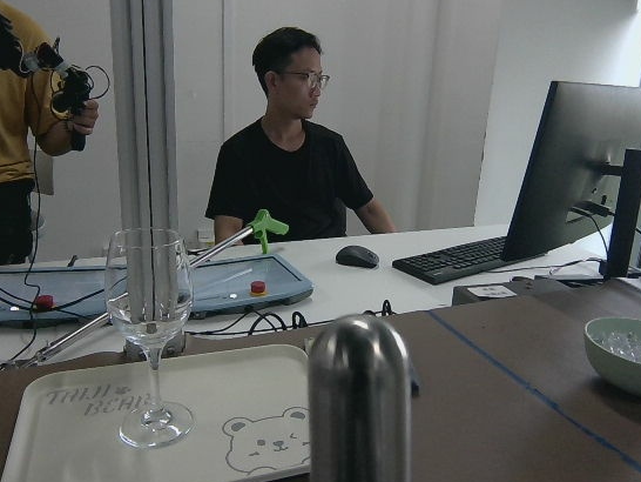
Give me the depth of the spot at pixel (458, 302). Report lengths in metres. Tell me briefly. Maybe 1.021 meters.
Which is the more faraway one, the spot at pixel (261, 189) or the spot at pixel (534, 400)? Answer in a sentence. My answer is the spot at pixel (261, 189).
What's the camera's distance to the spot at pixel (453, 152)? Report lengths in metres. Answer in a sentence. The spot at pixel (453, 152) sits about 2.467 meters away.
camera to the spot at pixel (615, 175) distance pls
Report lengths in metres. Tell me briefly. 1.076 meters.
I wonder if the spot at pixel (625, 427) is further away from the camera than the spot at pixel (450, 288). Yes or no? no
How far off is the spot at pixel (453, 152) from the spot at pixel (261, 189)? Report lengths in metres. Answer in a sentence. My estimate is 1.109 meters.
